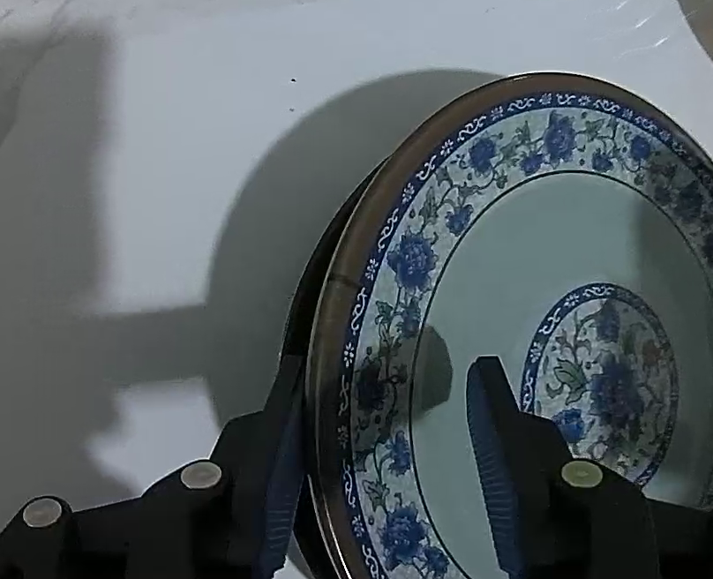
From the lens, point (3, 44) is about 0.146 metres away.
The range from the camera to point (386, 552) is 0.117 metres.
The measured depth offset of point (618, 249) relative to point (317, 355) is 0.054 metres.
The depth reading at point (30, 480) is 0.132 metres.
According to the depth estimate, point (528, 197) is 0.152 metres from the camera.
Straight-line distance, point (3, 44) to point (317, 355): 0.154 metres.
